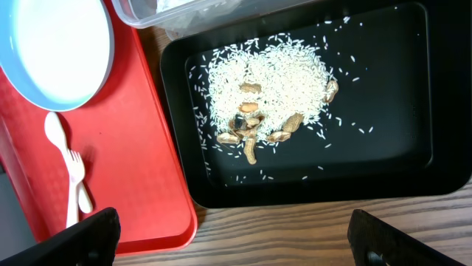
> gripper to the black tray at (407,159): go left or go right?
right
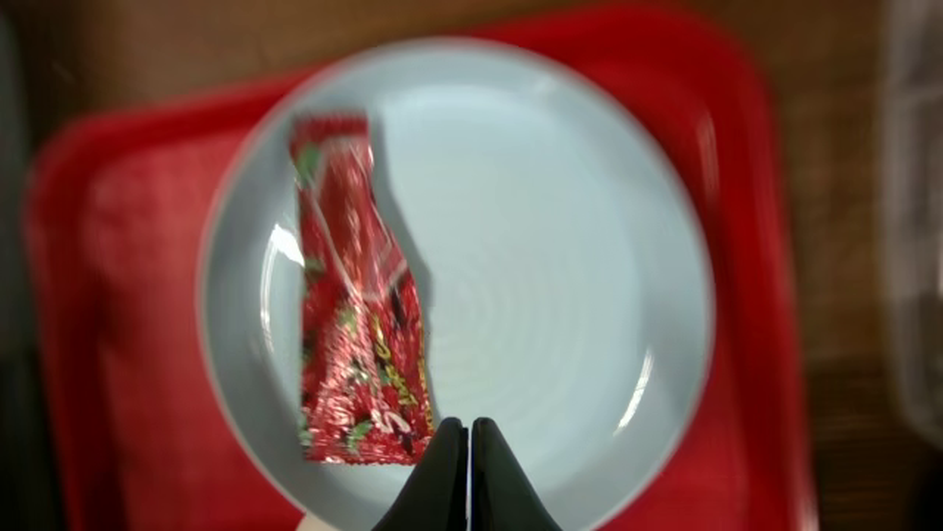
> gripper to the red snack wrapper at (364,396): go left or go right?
left
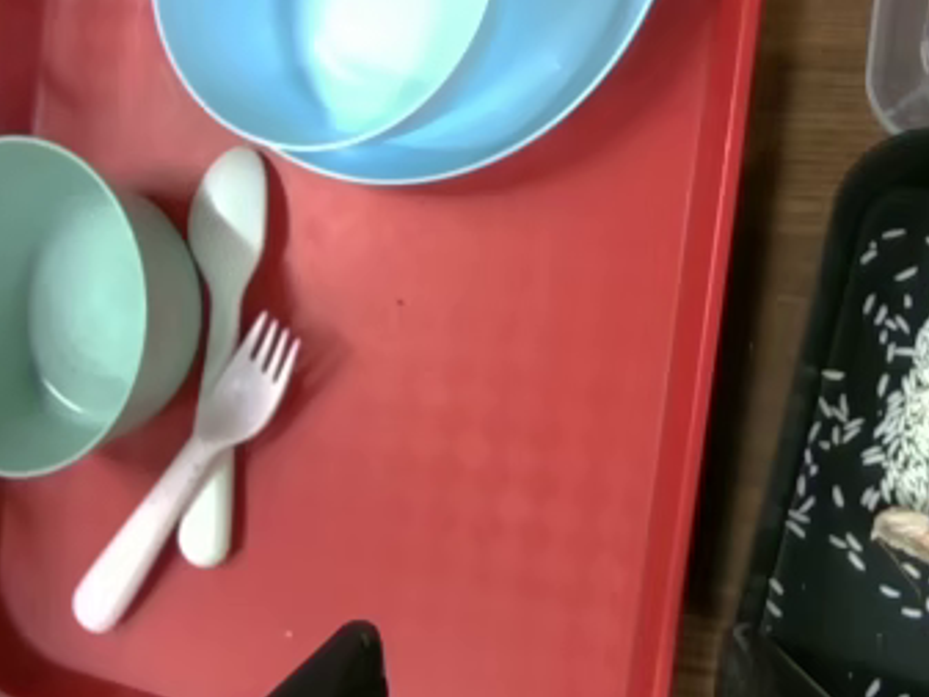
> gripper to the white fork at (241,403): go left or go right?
left
